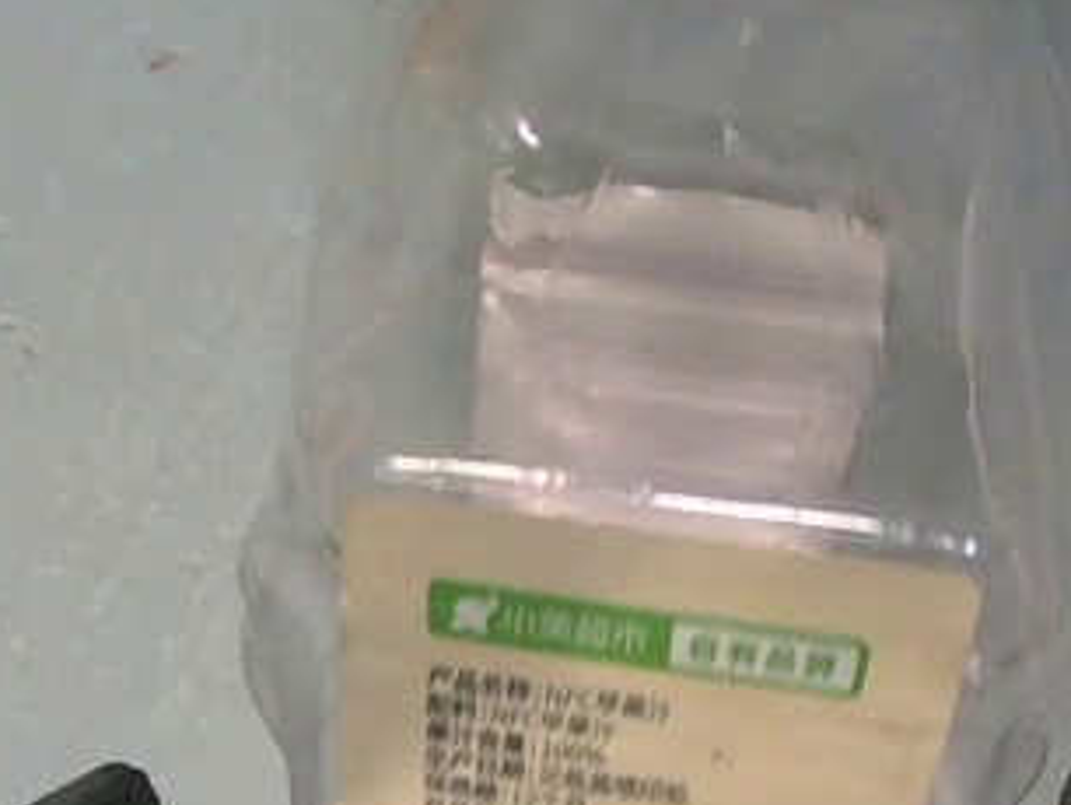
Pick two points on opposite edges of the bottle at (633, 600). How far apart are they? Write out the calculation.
Physical size ≈ 11.7 cm
Edges: (245, 593), (1061, 609)
Size in the image = sqrt((1061 - 245)^2 + (609 - 593)^2) = 816 px
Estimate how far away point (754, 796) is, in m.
0.133
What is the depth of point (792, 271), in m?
0.123
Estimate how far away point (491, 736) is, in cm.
13.1
